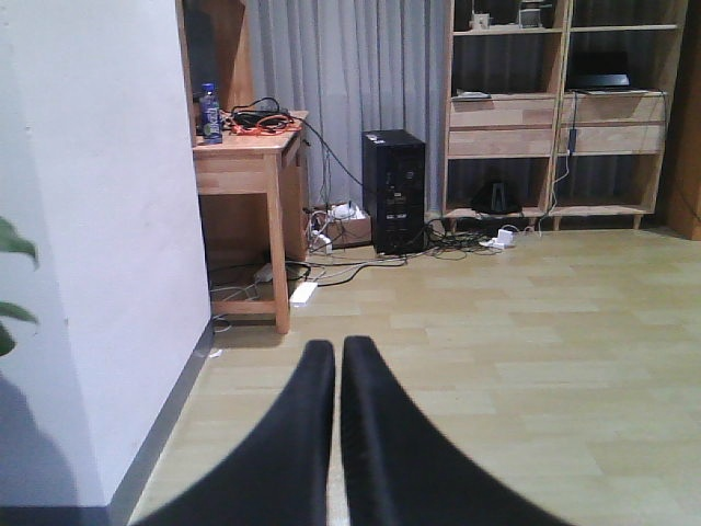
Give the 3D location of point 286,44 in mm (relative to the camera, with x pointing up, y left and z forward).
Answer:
(1186, 311, 3286)

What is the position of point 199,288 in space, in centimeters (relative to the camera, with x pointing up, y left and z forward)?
(-16.6, 47.9, 188.6)

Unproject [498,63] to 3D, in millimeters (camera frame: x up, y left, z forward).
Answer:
(1060, -956, 3250)

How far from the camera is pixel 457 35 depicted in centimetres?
293.0

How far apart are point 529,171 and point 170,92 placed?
2.40m

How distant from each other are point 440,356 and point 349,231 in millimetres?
1220

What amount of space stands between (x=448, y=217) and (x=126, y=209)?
7.281 feet

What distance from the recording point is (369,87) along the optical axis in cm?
335.3

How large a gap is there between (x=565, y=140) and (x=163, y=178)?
7.578 ft

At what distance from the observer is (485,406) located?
165.7 centimetres

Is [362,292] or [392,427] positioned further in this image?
[362,292]

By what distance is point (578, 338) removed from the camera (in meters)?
2.02

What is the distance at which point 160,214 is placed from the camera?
1522mm

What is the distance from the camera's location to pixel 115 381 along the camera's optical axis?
1.23 meters

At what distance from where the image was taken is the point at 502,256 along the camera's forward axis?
9.295 feet

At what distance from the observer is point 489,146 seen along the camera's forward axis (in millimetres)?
3045

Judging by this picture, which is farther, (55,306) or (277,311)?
(277,311)

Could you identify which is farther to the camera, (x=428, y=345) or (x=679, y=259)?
(x=679, y=259)

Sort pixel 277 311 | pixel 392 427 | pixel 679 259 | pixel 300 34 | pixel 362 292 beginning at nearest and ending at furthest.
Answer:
pixel 392 427, pixel 277 311, pixel 362 292, pixel 679 259, pixel 300 34

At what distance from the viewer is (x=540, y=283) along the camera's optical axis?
250.5 centimetres

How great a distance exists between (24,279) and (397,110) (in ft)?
8.91

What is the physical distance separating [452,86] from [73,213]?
8.668 ft

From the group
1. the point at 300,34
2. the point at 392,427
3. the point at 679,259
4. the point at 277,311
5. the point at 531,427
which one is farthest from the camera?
the point at 300,34
